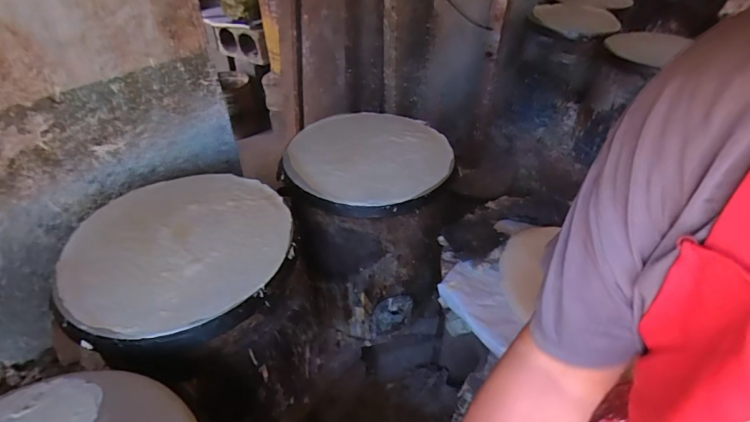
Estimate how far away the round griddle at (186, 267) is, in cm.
68.7
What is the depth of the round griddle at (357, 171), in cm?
93.0
